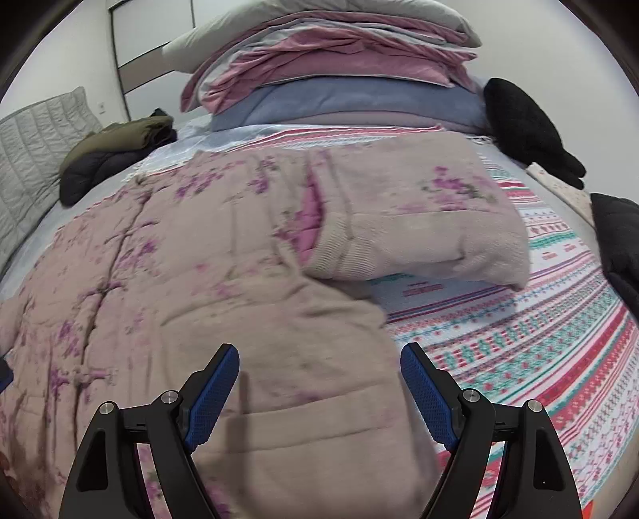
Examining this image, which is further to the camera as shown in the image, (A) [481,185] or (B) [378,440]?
(A) [481,185]

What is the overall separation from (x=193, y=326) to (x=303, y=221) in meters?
0.114

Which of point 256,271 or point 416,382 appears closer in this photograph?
point 416,382

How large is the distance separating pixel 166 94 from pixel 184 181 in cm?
182.5

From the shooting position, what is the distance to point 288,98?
0.491m

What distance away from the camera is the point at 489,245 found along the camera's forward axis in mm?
143

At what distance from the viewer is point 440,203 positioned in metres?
0.164

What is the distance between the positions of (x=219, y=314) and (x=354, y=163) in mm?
167

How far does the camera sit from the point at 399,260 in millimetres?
152

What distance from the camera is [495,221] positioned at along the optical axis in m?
0.146

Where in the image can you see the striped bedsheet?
[538,339]

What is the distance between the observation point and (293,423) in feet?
0.354

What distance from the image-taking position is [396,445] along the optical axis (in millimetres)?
92

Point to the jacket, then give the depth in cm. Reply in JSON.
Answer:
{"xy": [179, 279], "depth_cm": 18.1}

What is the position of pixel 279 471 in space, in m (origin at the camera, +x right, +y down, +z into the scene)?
(-0.020, 0.093, 0.091)

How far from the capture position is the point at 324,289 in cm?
15.9

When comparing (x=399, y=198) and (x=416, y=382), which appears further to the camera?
(x=399, y=198)

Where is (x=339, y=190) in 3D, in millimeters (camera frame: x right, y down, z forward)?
(15, -69, 185)

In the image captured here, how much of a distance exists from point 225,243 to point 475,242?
0.198m
